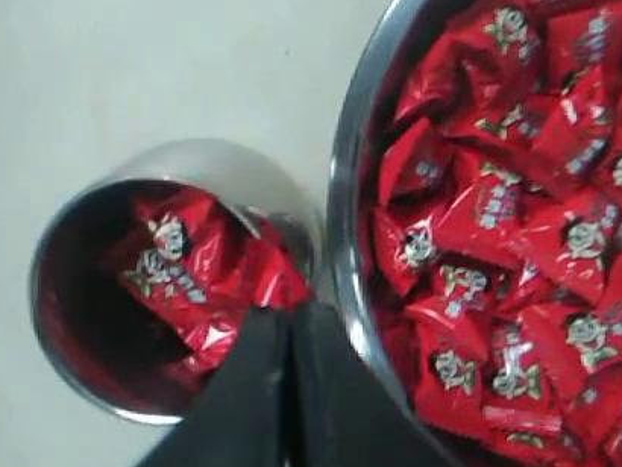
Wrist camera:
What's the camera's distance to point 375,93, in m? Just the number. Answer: 0.212
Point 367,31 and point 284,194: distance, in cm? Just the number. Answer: 6.3
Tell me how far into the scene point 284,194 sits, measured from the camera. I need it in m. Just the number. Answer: 0.234
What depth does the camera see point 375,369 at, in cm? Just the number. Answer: 22.9
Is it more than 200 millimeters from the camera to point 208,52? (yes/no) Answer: yes
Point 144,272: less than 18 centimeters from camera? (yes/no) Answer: no
